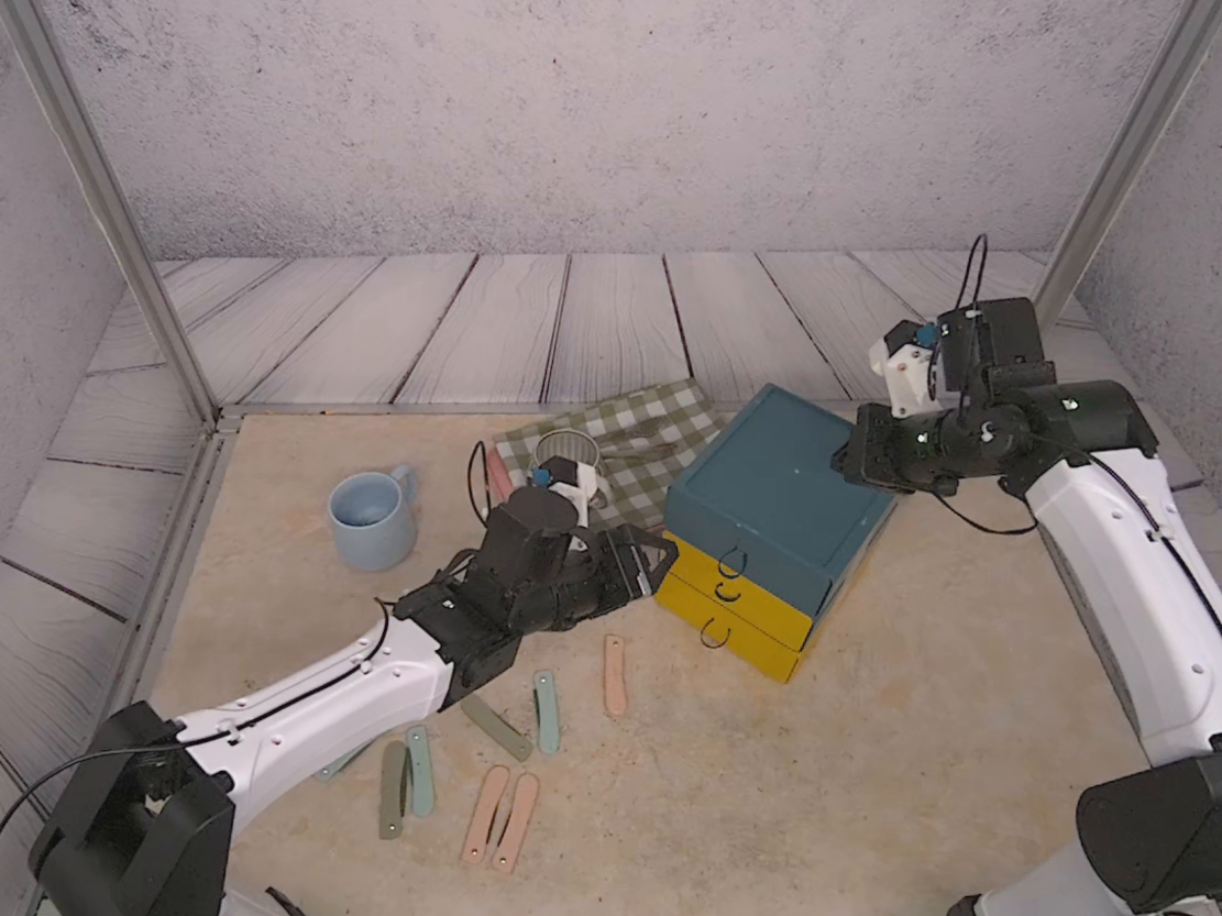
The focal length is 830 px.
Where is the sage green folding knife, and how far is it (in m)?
(396, 757), 0.892 m
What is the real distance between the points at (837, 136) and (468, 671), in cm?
75.1
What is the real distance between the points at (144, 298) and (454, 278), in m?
0.402
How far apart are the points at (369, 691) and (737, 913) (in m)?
0.489
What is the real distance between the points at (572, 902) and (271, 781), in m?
0.452
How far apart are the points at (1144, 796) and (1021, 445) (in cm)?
21.1
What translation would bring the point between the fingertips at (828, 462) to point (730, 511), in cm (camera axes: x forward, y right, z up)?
3.6, -8.6, -4.9
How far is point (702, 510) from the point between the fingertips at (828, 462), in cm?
12.9
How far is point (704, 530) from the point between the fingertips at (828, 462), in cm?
13.5
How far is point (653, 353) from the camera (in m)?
1.200
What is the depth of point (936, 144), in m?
0.972
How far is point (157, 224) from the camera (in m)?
1.041
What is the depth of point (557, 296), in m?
1.131
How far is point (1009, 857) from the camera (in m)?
0.830
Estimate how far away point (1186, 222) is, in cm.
89.3
